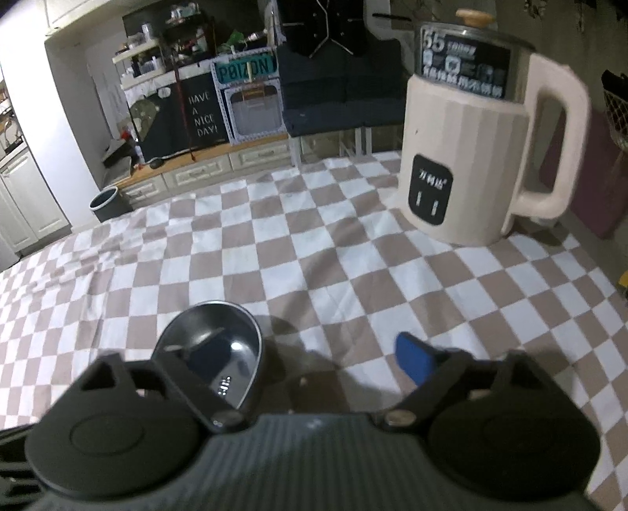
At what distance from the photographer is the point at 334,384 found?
0.653 feet

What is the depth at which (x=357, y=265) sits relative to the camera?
0.898 feet

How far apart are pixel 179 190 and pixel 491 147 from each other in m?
2.021

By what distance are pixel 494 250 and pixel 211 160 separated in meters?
1.859

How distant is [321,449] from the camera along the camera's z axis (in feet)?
0.155

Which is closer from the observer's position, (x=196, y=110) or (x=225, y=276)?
(x=225, y=276)

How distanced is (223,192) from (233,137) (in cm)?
156.6

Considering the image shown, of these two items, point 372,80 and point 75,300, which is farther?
point 372,80

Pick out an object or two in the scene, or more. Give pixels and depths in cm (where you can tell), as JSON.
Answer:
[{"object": "dark sofa", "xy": [345, 102], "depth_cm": 159.1}, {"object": "cream electric kettle", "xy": [471, 157], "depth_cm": 21.1}, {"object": "bowl", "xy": [220, 346]}, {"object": "dark bin", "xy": [105, 204], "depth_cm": 150.7}]

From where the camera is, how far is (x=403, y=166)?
0.951ft

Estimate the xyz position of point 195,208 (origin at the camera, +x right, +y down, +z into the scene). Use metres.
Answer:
(-0.162, -0.079, 0.368)

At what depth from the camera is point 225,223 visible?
337mm

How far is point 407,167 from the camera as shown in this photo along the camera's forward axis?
0.278 metres

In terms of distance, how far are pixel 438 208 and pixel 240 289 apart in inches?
8.11

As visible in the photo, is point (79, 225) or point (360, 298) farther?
point (79, 225)

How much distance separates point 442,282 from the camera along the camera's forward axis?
249 millimetres

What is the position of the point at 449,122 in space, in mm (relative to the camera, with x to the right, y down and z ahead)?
(112, -119, 203)

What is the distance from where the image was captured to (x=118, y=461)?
0.036 m
